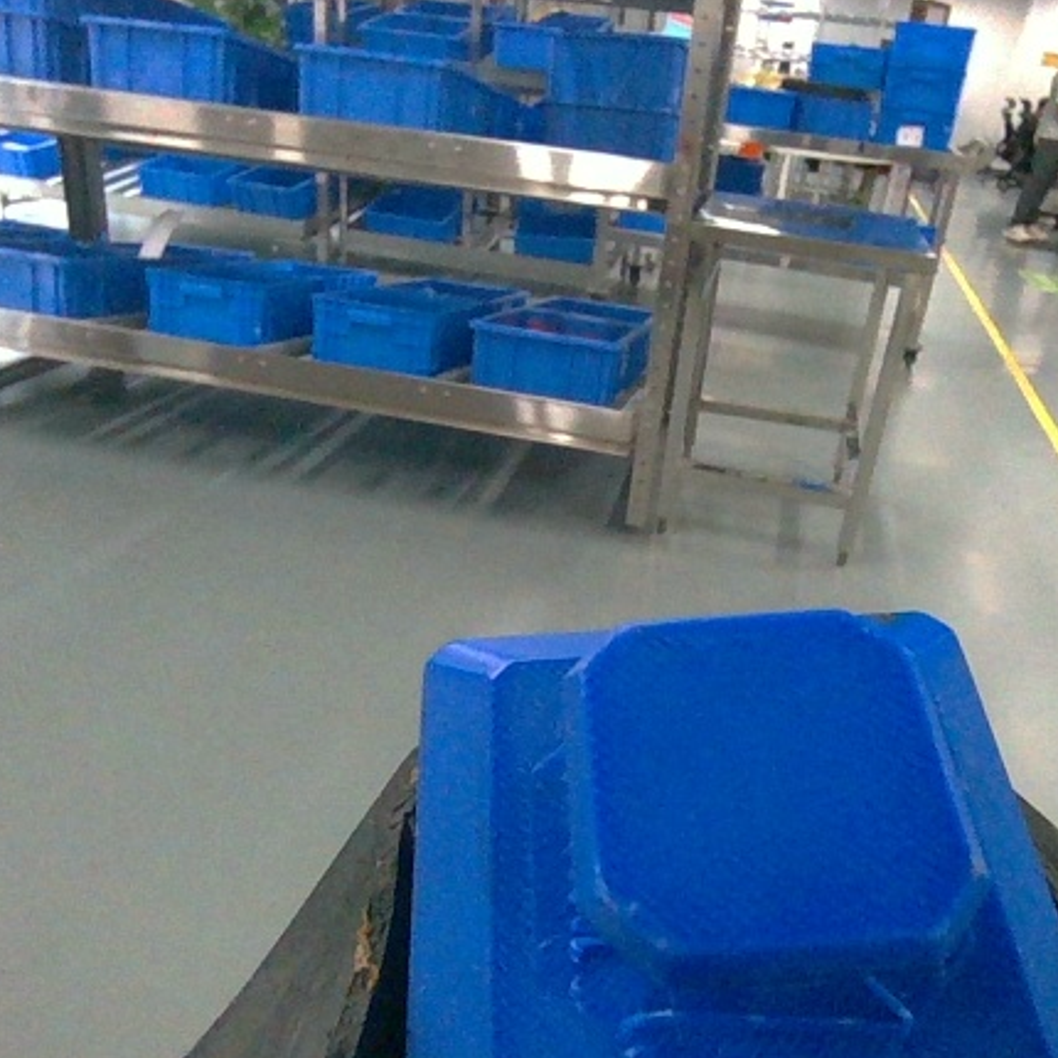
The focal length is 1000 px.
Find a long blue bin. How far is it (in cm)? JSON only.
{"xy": [729, 877], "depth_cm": 6.3}
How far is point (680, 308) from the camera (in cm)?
224.0
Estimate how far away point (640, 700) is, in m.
0.069
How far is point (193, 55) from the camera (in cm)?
209.4
